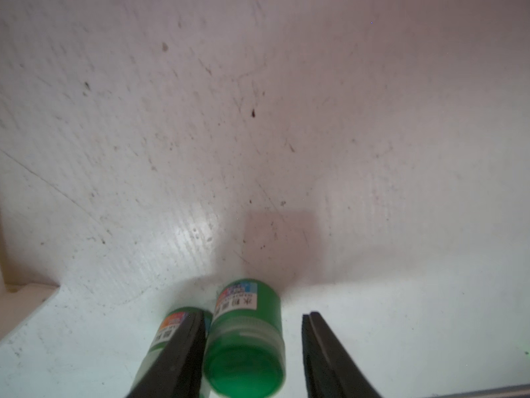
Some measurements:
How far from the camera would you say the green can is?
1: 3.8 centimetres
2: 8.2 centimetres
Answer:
2: 8.2 centimetres
